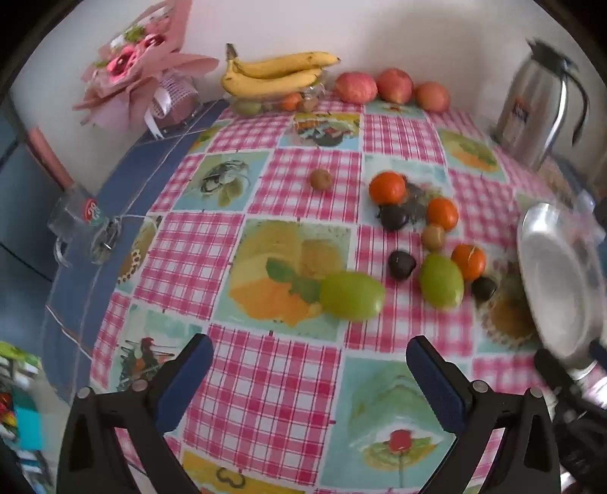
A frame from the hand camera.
> Depth check: which is nearer the camera, the spot at <417, 422> or the spot at <434, 189>?
spot at <417, 422>
> Tell me the distance between the spot at <312, 249> and the spot at <434, 189>. I need it in m.
0.185
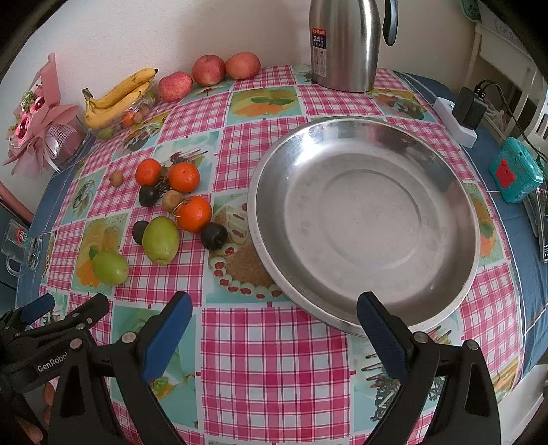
> Depth check: which is nearer the camera, the spot at <395, 362> or the spot at <219, 235>?
spot at <395, 362>
> Tell me the distance between the spot at <223, 304> and the spot at <118, 285>. I need it in m.
0.138
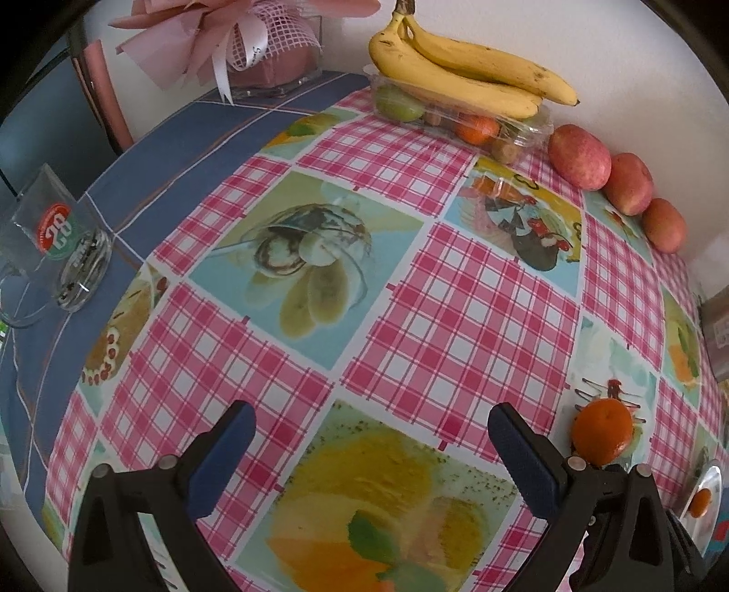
> Depth check: which is nearer the camera, the spot at <280, 122> or the spot at <293, 472>?
spot at <293, 472>
> Tell me the distance between the spot at <381, 350> and the spot at <293, 472>. I need it in m.
0.077
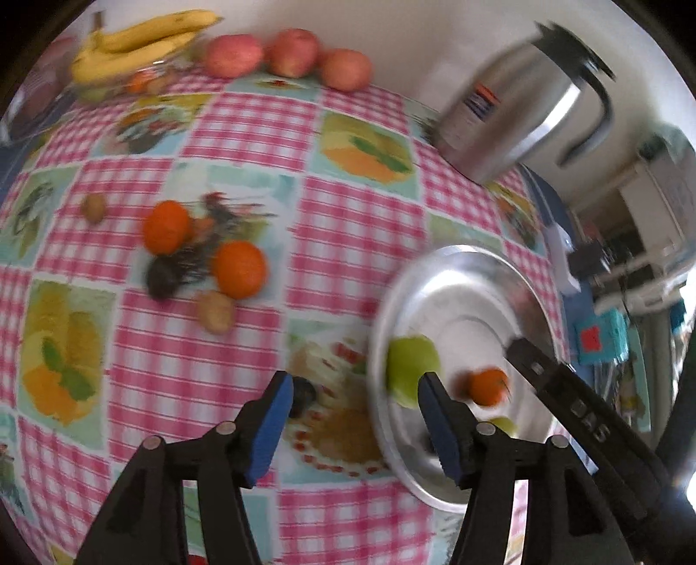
> Depth check: which is nearer the camera, the spot at <577, 344> or the spot at <174, 291>?
spot at <174, 291>
> Tell me the distance between the spot at <523, 187> and the spot at <409, 122>. I need it in m.
0.243
